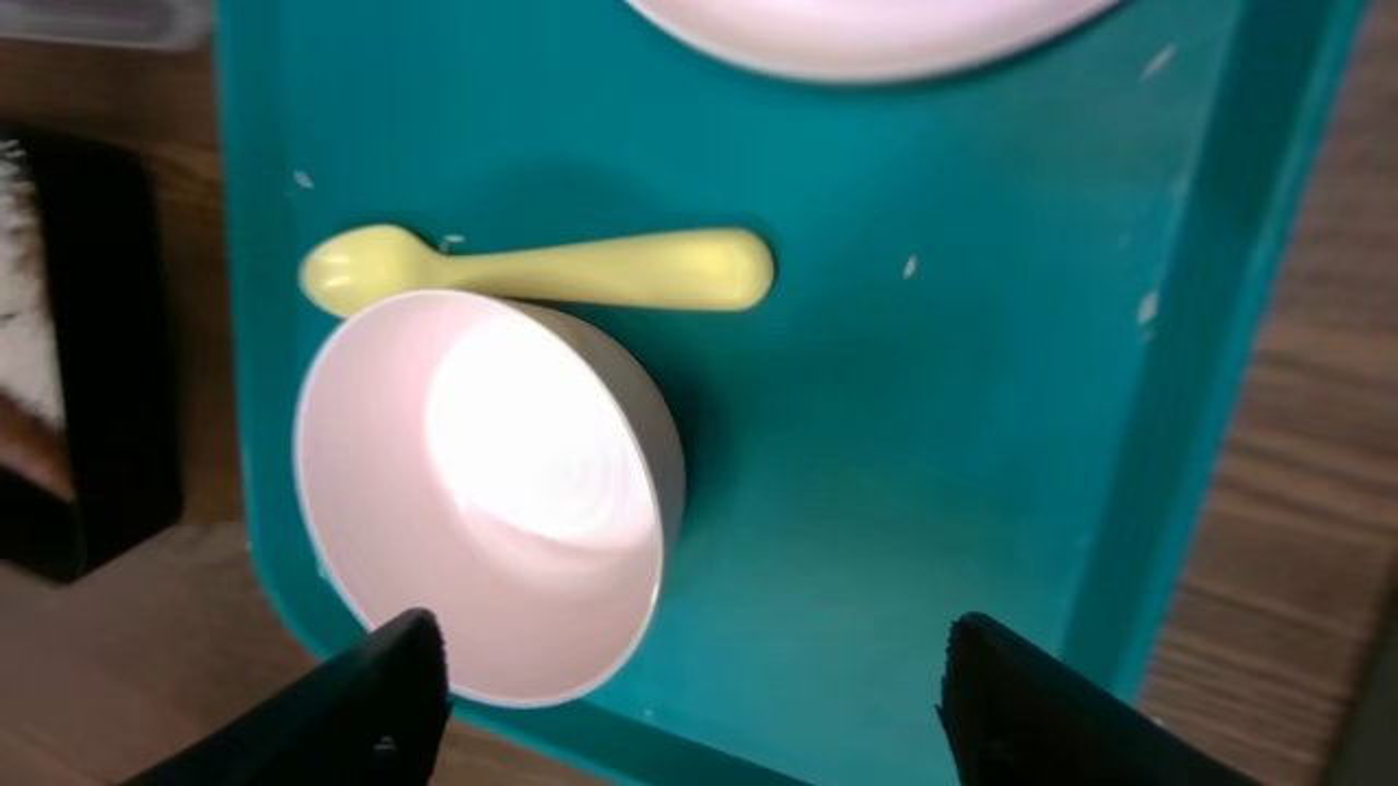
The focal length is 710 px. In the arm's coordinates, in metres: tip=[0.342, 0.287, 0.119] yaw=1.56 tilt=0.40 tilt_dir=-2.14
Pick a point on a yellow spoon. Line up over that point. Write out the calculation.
Yellow spoon: at (702, 271)
Spot straight below the gripper: (831, 429)
Offset right in the image ≈ -0.037 m
Offset up in the image ≈ 0.044 m
Image right, in the arm's axes = (cos(yaw), sin(yaw)) = (cos(1.56), sin(1.56)) = (0.011, 1.000)
Image up, in the arm's axes = (-sin(yaw), cos(yaw)) = (-1.000, 0.011)
Move = offset right × image right + offset up × image up = -0.037 × (0.011, 1.000) + 0.044 × (-1.000, 0.011) = (-0.044, -0.037) m
New position = tip + move = (0.342, 0.287) + (-0.044, -0.037) = (0.298, 0.250) m
Length of the move = √((-0.044)² + (-0.037)²) = 0.057 m
Lined up to begin with (within 0.02 m)? 0.057 ≥ 0.02, so no
